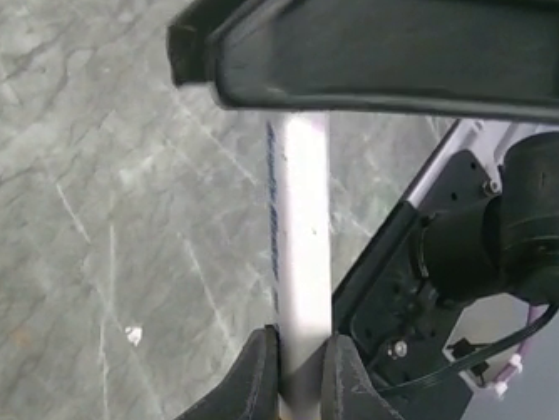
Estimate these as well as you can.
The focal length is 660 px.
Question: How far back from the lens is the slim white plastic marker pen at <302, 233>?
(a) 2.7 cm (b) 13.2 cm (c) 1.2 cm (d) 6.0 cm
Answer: b

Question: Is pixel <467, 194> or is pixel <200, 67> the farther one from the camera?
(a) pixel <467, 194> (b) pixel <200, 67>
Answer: a

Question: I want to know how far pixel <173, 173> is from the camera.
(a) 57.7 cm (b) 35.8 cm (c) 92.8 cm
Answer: b

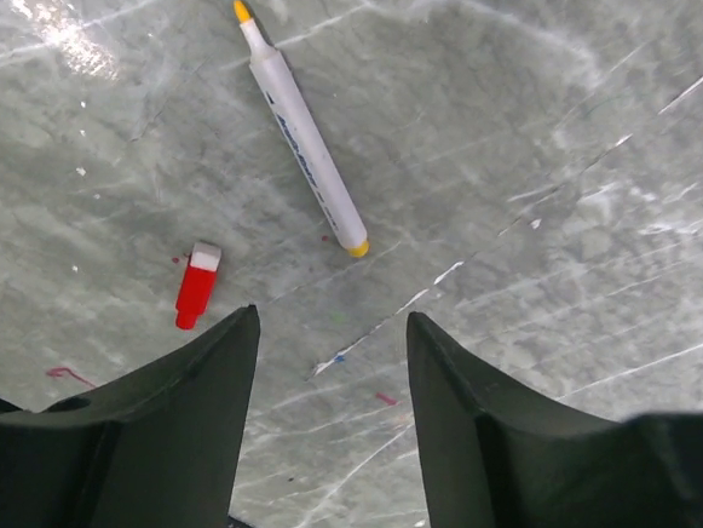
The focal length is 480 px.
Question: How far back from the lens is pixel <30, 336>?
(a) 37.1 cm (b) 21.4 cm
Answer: b

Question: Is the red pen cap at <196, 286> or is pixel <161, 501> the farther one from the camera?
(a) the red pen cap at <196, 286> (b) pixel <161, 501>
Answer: a

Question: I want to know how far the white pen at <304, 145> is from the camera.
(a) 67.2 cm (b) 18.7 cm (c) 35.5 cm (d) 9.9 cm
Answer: b

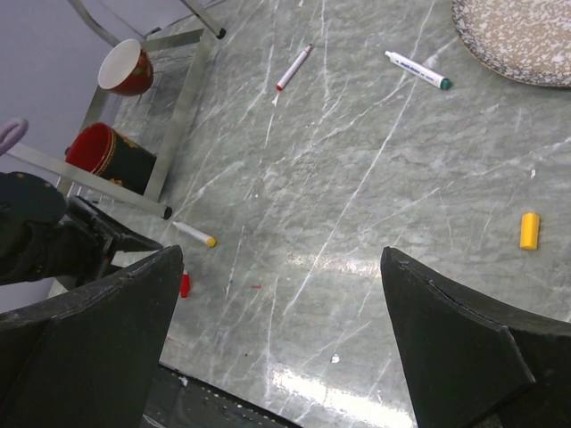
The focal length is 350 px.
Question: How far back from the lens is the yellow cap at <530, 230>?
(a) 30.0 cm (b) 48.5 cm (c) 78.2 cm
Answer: a

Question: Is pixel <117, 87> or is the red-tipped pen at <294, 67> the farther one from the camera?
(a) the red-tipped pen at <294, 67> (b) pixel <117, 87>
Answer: b

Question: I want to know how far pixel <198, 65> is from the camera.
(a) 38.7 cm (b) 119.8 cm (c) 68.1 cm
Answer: c

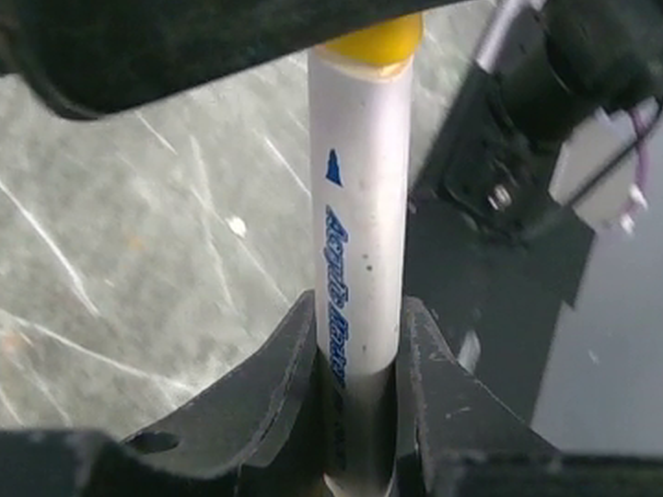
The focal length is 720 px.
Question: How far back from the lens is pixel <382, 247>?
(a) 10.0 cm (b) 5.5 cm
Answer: a

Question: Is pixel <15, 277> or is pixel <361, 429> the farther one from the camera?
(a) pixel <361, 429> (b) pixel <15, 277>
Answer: b

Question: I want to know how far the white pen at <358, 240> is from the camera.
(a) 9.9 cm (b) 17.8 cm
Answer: a

